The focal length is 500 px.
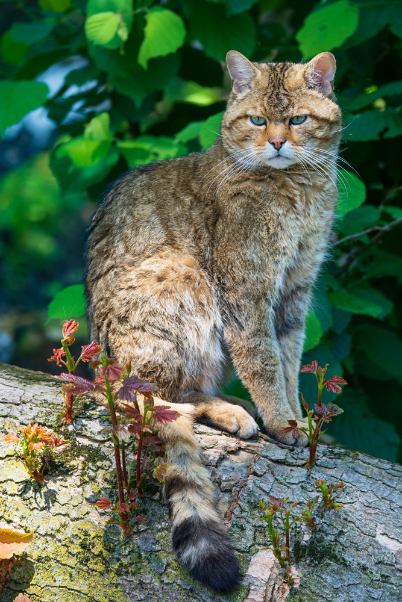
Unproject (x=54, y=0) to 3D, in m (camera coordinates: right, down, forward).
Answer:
(-1.20, -2.47, 4.08)

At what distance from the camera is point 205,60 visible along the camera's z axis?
414cm

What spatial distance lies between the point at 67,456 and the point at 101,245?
1.23m

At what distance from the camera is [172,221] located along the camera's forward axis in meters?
2.84

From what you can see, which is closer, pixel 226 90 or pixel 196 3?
pixel 196 3

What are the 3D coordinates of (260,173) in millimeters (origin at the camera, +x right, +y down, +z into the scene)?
(343, -732, 2854)

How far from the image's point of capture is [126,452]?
7.16 feet

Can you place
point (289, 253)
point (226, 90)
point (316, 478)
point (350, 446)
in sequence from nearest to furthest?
1. point (316, 478)
2. point (289, 253)
3. point (350, 446)
4. point (226, 90)

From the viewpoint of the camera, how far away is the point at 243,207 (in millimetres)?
2779

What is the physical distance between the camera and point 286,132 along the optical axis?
2775 mm

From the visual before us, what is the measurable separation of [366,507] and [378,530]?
10cm

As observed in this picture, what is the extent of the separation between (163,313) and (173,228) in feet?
1.75

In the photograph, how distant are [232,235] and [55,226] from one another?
213 inches

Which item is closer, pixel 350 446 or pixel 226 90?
pixel 350 446

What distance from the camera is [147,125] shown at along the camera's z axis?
451cm

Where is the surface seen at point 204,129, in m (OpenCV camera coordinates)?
(0.02, -1.16, 3.35)

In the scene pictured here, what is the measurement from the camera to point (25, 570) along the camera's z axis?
185 centimetres

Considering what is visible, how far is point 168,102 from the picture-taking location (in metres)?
7.08

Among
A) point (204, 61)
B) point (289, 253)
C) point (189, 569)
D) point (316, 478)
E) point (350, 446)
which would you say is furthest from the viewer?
point (204, 61)

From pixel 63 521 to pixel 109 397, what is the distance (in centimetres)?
61

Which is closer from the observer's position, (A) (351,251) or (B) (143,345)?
(B) (143,345)

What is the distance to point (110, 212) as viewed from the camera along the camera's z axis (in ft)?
9.70

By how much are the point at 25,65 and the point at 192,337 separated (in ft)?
8.48
